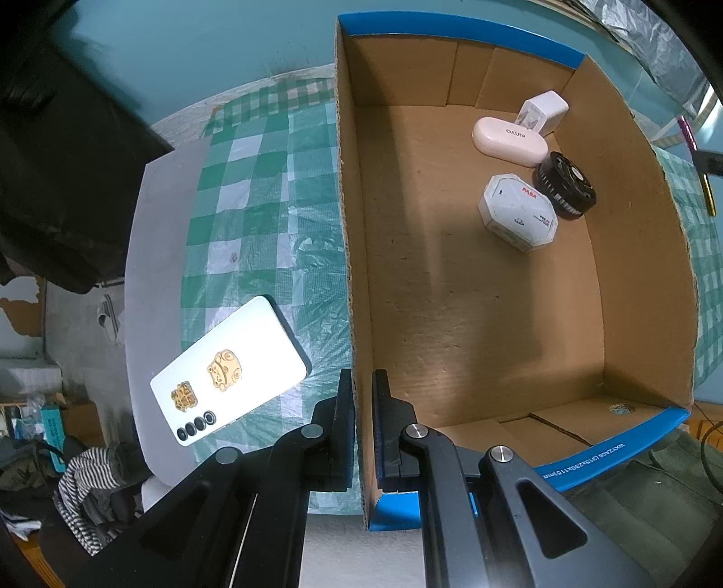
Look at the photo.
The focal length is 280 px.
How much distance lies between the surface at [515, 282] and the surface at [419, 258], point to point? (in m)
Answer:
My estimate is 0.083 m.
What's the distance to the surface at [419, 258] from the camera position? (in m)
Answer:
About 0.209 m from the camera.
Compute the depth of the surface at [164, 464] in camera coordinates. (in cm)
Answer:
Approximately 20.9 cm.
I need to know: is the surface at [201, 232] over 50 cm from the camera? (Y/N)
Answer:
N.
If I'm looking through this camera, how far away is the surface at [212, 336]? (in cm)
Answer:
Its depth is about 21.6 cm.
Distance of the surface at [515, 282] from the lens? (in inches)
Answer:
7.9 in.
